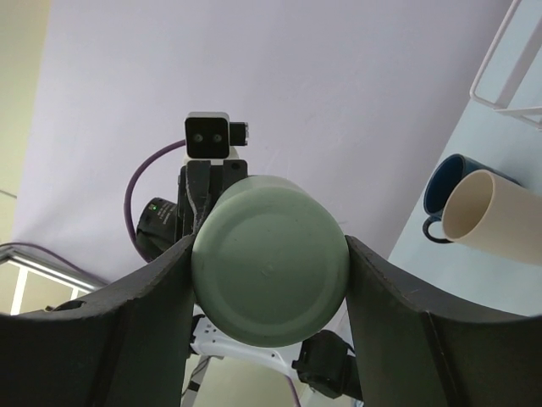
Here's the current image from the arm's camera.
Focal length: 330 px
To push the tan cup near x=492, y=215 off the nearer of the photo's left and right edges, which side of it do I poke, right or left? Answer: Left.
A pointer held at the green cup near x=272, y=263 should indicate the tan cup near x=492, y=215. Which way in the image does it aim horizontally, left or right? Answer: Right.
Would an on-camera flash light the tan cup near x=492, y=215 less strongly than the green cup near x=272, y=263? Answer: Yes.
